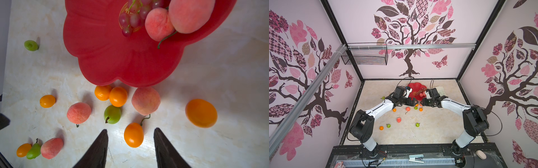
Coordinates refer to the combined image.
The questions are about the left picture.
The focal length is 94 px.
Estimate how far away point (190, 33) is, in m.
0.11
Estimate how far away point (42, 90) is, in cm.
29.3
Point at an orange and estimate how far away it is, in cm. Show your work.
Location: (134, 134)
Endpoints: (123, 135), (143, 135)
Apparent size = 143 − 123 = 20 px
Physical size ≈ 3.2 cm
Depth = focal length × physical size / apparent size = 94 × 3.2 / 20 = 15.0 cm
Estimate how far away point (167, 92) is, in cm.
15.1
